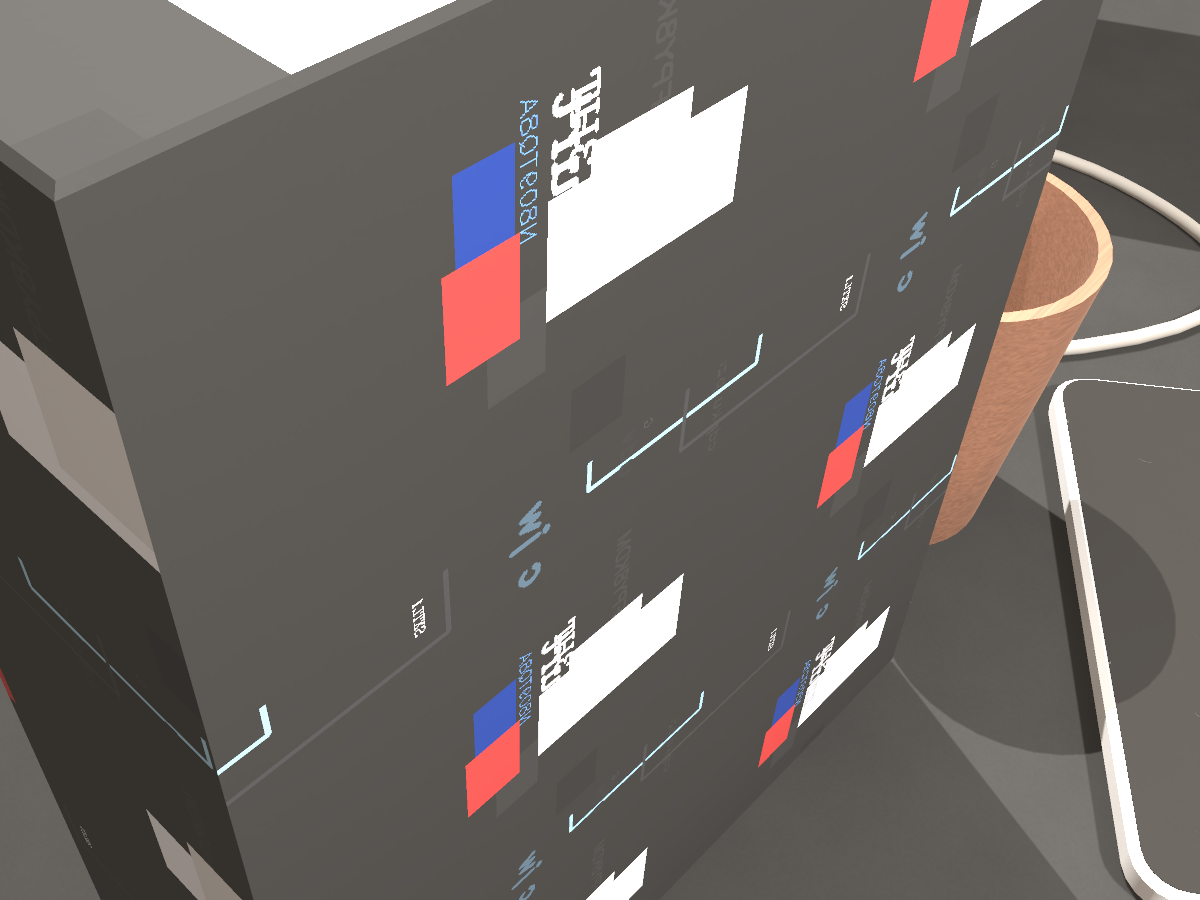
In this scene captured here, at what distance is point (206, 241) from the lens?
98 millimetres

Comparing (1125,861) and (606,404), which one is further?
(1125,861)

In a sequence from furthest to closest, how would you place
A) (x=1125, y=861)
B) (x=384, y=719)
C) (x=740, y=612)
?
(x=1125, y=861), (x=740, y=612), (x=384, y=719)

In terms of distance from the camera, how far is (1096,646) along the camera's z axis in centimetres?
31.8

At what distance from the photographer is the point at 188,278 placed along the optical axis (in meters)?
0.098

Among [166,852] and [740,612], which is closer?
[166,852]

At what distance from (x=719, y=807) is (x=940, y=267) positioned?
0.120 metres

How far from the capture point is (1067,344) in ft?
0.995

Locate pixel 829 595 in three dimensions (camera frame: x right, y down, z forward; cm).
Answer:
(4.2, 2.7, 25.6)

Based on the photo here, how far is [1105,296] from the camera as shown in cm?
41.9

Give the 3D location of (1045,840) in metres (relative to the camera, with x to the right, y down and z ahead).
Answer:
(0.093, 0.081, 0.290)

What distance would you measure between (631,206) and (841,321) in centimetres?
6.4

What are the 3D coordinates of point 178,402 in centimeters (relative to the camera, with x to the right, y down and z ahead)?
(-3.1, -0.4, 10.4)

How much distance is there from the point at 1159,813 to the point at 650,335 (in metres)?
0.193

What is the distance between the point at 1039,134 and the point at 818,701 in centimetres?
12.8

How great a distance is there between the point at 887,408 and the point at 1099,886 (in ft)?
0.406

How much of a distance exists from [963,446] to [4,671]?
208mm

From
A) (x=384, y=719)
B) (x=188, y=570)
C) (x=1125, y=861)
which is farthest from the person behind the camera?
(x=1125, y=861)

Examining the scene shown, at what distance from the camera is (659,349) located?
157 mm

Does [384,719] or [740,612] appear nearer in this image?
[384,719]

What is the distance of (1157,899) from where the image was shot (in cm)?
27.7

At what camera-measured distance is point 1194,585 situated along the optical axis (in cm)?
33.0

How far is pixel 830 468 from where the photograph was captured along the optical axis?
221 mm
